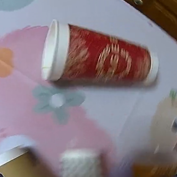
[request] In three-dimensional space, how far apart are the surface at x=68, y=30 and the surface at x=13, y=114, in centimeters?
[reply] 13.9 centimeters
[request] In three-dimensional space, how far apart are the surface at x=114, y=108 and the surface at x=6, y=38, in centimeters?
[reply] 20.7 centimeters
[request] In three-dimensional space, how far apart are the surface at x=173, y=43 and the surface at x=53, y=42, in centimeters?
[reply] 28.8 centimeters
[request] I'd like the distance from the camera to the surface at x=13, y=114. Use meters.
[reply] 0.268 meters
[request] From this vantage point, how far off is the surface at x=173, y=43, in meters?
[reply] 0.404 meters
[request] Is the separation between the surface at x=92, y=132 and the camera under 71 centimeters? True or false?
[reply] true
